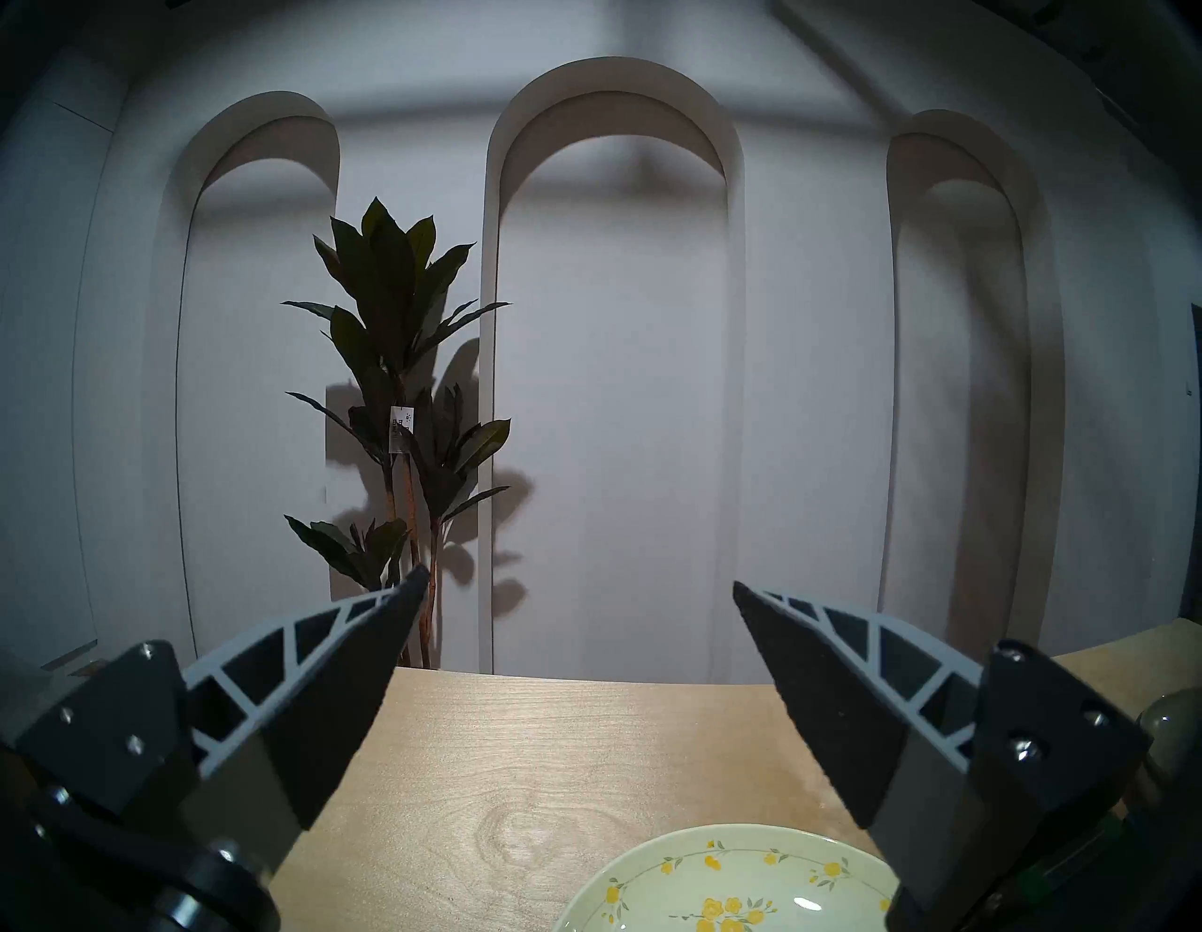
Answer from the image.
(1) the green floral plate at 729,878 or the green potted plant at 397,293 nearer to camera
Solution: The green floral plate.
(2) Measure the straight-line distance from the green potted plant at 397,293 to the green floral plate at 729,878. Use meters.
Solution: 1.20 m.
